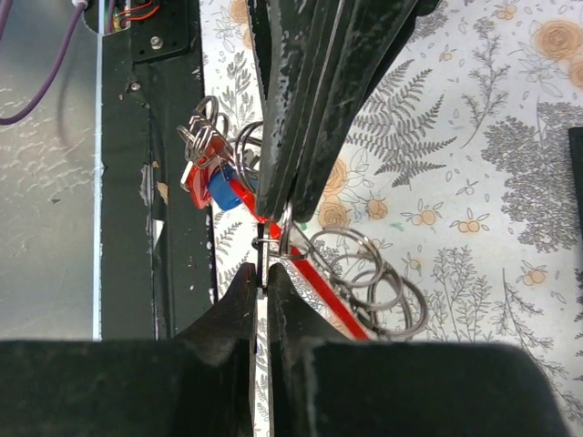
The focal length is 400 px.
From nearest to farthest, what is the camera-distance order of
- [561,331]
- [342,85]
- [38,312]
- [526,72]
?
[342,85]
[561,331]
[526,72]
[38,312]

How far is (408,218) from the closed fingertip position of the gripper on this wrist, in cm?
23.5

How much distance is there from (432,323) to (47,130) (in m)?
0.457

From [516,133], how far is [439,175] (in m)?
0.074

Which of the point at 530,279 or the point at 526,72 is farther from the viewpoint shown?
the point at 526,72

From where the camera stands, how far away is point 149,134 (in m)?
0.415

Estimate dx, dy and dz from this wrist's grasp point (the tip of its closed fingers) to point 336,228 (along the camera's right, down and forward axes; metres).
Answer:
(0.051, -0.010, 0.213)

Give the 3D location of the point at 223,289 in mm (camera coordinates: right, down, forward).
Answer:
(-64, 66, 367)

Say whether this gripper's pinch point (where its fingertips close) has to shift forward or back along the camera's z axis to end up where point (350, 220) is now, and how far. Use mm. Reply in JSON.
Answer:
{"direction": "forward", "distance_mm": 213}

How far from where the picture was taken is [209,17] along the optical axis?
0.438 metres

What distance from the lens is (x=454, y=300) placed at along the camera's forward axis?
13.09 inches

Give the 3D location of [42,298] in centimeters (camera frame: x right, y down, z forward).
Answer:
(-26.3, 8.4, 39.5)

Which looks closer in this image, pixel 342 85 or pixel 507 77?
pixel 342 85

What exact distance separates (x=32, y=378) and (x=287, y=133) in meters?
0.071

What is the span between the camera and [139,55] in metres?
0.436

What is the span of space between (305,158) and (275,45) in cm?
2.5

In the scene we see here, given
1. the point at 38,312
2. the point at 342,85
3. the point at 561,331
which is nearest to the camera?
the point at 342,85

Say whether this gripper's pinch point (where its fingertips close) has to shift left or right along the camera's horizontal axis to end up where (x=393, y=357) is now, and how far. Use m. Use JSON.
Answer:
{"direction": "right", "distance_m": 0.019}

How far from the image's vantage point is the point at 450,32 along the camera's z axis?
15.17 inches

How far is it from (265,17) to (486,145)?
0.296 m

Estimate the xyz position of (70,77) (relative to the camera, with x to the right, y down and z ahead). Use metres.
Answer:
(-0.265, -0.169, 0.453)

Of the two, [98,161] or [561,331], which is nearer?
[561,331]

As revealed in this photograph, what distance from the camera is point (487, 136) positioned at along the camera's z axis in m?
0.358

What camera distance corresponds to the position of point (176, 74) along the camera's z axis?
42.8cm

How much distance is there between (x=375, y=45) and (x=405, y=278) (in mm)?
287

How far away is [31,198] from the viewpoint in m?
0.424

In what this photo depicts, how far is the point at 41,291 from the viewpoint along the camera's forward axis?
15.61 inches
